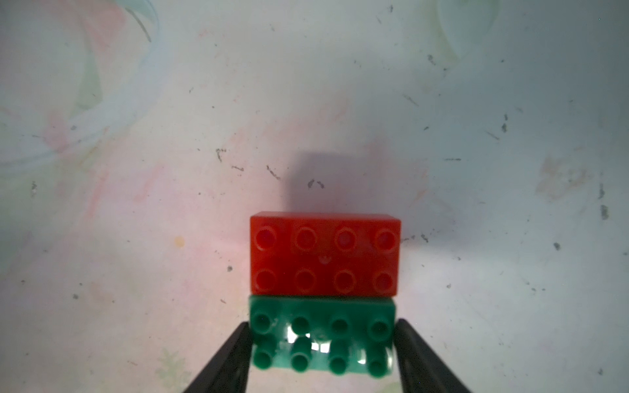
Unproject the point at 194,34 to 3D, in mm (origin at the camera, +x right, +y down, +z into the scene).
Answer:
(-66, -84, 118)

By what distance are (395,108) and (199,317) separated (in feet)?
0.54

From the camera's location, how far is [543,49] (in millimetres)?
120

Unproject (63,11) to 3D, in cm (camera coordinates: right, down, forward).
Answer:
(-13.3, -9.4, 11.6)

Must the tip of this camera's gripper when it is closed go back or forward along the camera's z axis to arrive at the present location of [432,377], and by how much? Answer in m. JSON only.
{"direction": "back", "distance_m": 0.031}

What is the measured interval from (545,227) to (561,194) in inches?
0.79

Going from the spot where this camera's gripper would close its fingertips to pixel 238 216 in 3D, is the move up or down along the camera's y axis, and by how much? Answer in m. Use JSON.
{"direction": "up", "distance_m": 0.043}

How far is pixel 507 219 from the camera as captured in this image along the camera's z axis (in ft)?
0.43

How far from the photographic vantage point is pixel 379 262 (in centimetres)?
8.3

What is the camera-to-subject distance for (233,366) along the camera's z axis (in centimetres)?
7.6

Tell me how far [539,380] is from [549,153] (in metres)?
0.14

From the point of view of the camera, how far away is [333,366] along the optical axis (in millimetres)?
86

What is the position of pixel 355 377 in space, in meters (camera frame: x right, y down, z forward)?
(0.025, 0.106, 0.144)

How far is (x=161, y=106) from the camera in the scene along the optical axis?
12.2cm

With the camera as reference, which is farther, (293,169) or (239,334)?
(293,169)

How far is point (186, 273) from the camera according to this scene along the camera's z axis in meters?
0.13

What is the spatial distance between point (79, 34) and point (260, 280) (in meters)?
0.16

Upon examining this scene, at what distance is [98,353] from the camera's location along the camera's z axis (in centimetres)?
14.0

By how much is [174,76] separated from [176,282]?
111mm

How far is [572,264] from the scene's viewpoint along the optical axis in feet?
0.45

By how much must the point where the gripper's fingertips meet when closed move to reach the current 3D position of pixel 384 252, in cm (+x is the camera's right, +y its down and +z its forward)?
(2.4, -3.4, -1.4)

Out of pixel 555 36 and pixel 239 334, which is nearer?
pixel 239 334

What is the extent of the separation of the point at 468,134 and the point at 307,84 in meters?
0.09

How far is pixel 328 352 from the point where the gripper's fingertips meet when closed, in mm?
10

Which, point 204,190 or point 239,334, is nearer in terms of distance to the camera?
point 239,334
